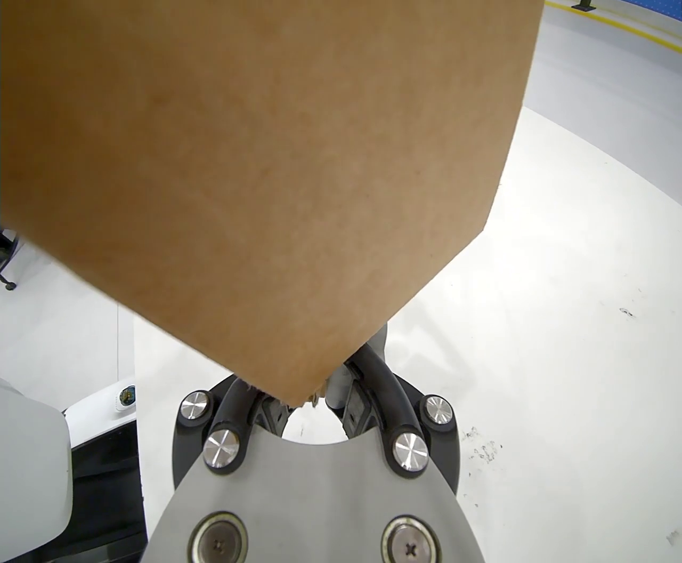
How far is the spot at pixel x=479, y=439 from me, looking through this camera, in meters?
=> Its depth is about 0.180m.
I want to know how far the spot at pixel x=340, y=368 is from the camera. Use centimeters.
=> That's 8.4cm.
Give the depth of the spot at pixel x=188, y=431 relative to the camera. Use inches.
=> Depth: 2.7in.
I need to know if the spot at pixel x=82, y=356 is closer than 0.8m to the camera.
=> no
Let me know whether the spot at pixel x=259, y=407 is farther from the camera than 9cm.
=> no
